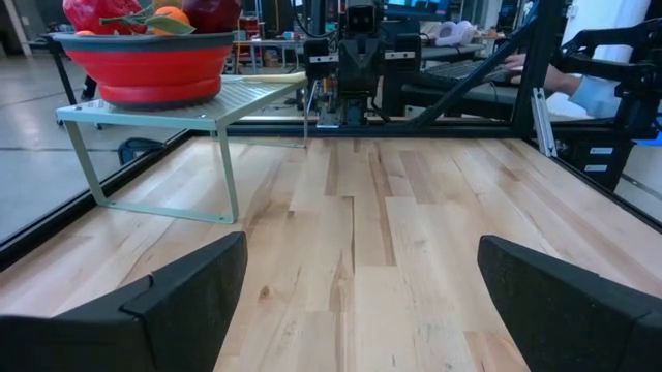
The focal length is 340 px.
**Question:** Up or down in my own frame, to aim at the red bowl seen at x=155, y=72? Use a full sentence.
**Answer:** To face the red bowl seen at x=155, y=72 head-on, the arm should shift in its camera frame up.

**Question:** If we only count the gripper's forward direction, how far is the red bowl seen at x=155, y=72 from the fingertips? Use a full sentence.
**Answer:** Depth-wise, along the approach, the red bowl seen at x=155, y=72 lies in front of the fingers by 32.0 cm.

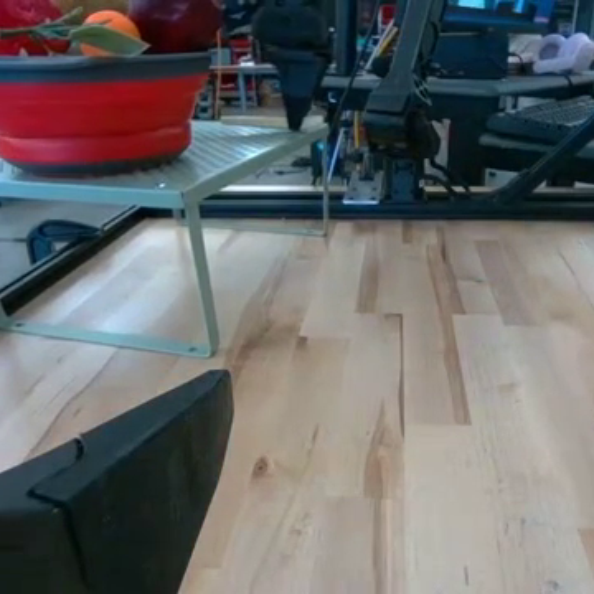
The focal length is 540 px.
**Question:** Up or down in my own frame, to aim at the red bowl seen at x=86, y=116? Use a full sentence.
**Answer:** To face the red bowl seen at x=86, y=116 head-on, the arm should shift in its camera frame up.

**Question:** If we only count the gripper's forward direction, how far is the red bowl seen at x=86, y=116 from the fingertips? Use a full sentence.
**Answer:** Depth-wise, along the approach, the red bowl seen at x=86, y=116 lies in front of the fingers by 32.0 cm.

